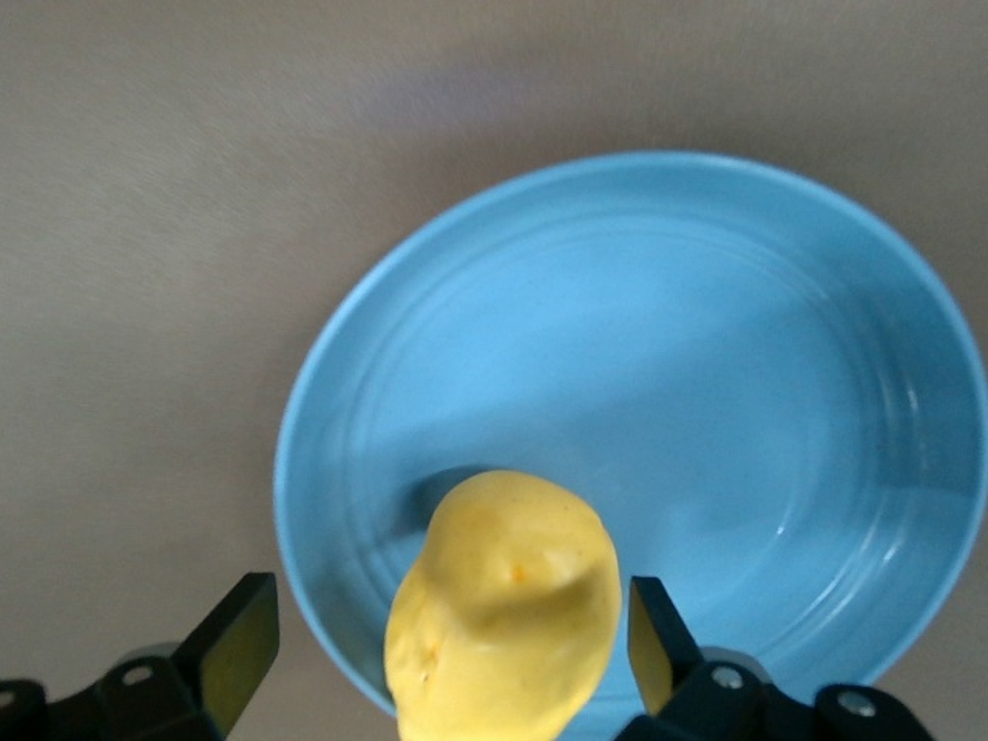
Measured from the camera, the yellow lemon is 14.9 cm away.
